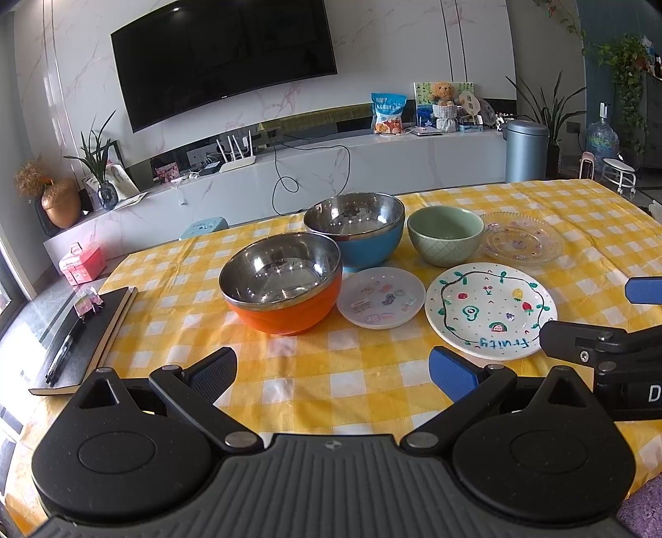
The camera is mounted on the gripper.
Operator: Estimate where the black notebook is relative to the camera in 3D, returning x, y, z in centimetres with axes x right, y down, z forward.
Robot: (-31.0, 9.2, 30.0)
